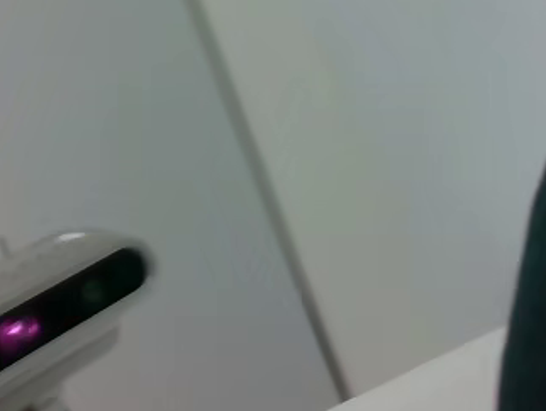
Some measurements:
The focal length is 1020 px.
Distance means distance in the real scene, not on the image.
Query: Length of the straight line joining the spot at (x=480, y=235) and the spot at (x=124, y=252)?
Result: roughly 56.8 cm
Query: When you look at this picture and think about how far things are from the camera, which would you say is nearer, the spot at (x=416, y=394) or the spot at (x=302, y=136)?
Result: the spot at (x=416, y=394)
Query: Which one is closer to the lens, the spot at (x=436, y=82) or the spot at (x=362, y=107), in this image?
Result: the spot at (x=436, y=82)
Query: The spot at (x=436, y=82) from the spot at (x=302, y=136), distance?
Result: roughly 33.5 cm
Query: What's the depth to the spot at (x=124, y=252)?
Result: roughly 37.7 cm
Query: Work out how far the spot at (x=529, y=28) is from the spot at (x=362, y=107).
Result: roughly 31.2 cm
